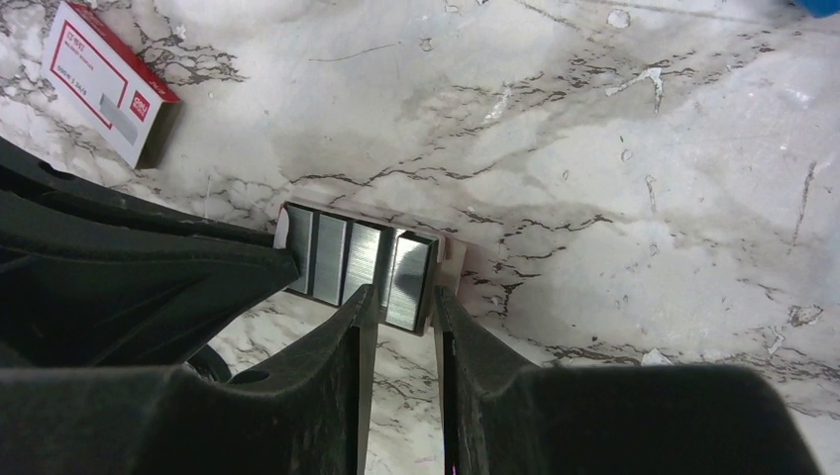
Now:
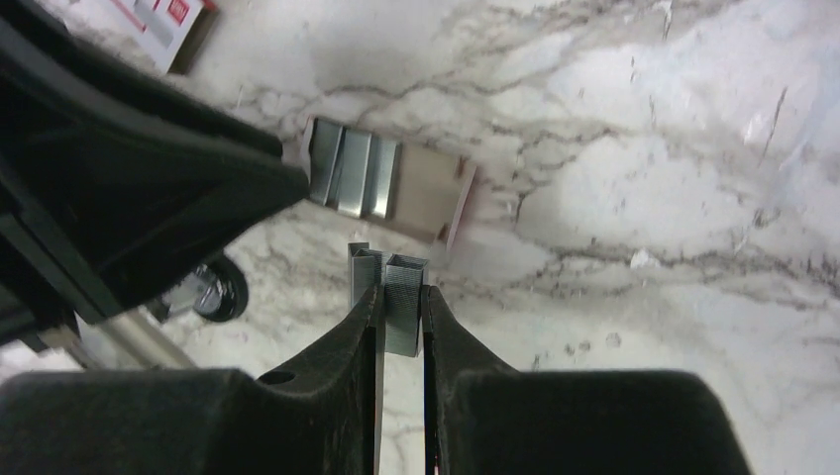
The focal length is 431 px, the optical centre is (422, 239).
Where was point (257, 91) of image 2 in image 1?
[224, 181]
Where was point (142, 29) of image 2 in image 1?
[109, 126]
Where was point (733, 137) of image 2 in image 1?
[752, 221]
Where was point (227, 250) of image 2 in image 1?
[210, 343]
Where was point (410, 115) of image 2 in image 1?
[380, 203]
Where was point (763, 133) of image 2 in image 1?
[790, 216]
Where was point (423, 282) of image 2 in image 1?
moved
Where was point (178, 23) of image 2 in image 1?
[141, 119]
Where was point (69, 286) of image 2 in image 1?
moved
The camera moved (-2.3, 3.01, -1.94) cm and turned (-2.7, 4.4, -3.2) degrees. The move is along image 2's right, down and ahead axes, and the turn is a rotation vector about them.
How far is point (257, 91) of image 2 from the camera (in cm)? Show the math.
In image 1: (224, 181)
Lens distortion: small
Corrected for the turn = (224, 181) rotated by (2.7, -4.4, 3.2) degrees = (185, 145)
Disparity in x = 185 - 257 = -72 px
Pixels from centre = 185 - 422 = -237 px
Depth = (focal length * move right - pixels from centre * move ahead) / disparity = (431 * (-2.3) - (-237) * (-1.94)) / (-72) = (-991.3 - 459.78) / (-72) = -1451.08 / (-72) = 20.2 cm
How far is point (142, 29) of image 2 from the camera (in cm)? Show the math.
In image 1: (109, 126)
Lens distortion: small
Corrected for the turn = (109, 126) rotated by (2.7, -4.4, 3.2) degrees = (58, 76)
Disparity in x = 58 - 142 = -84 px
Pixels from centre = 58 - 422 = -364 px
Depth = (focal length * move right - pixels from centre * move ahead) / disparity = (431 * (-2.3) - (-364) * (-1.94)) / (-84) = (-991.3 - 706.16) / (-84) = -1697.46 / (-84) = 20.2 cm
